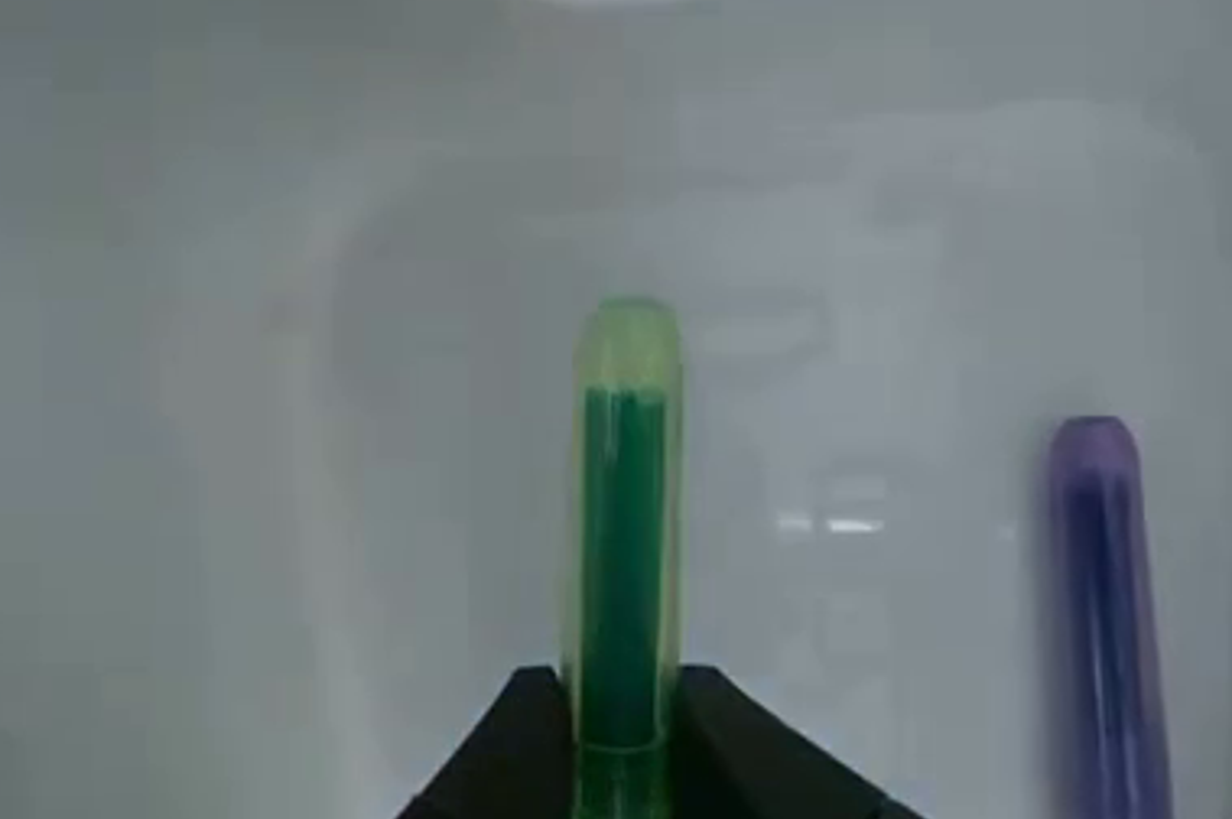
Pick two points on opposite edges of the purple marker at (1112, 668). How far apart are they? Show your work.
True size ≈ 1.2 cm
Edge pixels: (1065, 673), (1156, 665)
Size in pixels = √((1156 − 1065)² + (673 − 665)²) = 91 px
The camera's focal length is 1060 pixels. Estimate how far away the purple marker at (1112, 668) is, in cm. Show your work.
Depth = focal length × true size / size in pixels = 1060 × 1.2 / 91 = 14.0 cm
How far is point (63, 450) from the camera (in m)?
0.143
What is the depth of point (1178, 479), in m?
0.138
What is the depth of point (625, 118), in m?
0.130
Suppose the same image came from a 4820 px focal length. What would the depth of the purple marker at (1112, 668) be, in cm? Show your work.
Depth = focal length × true size / size in pixels = 4820 × 1.2 / 91 = 63.6 cm
